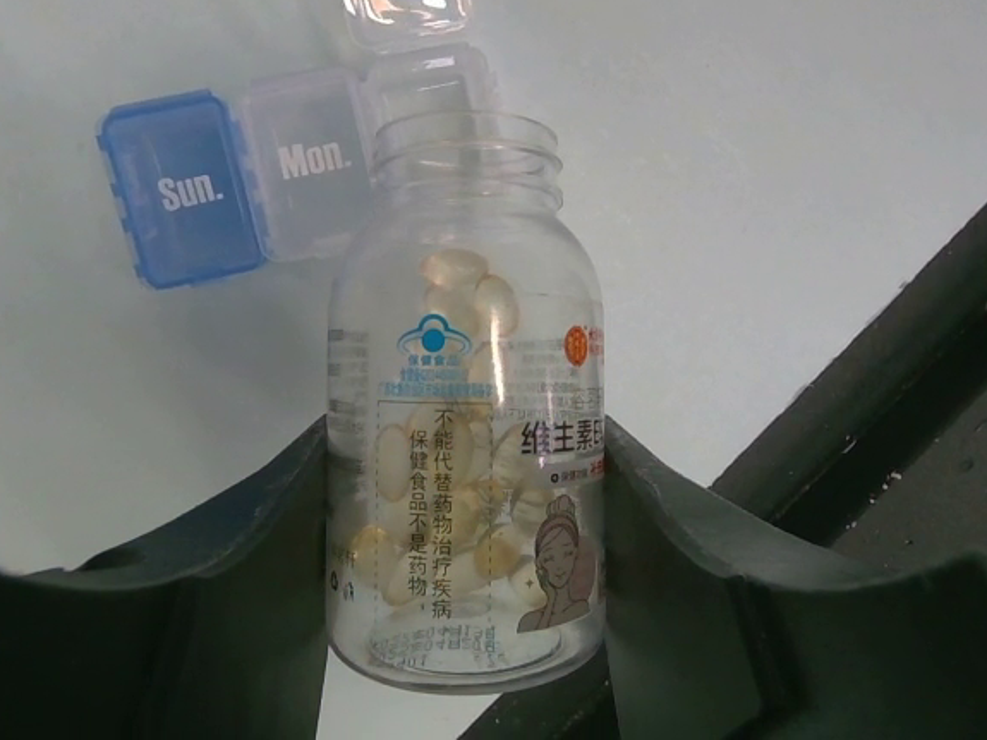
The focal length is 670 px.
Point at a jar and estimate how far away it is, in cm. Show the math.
Position in the image: (466, 558)
Opposite edges: (465, 112), (465, 691)
Apparent size = 691 - 112 = 579 px
Physical size ~ 9.3 cm
Distance = focal length * physical size / apparent size = 670 * 9.3 / 579 = 10.8 cm
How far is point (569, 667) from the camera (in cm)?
10.7
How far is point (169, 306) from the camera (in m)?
0.167
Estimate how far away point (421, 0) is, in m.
0.164
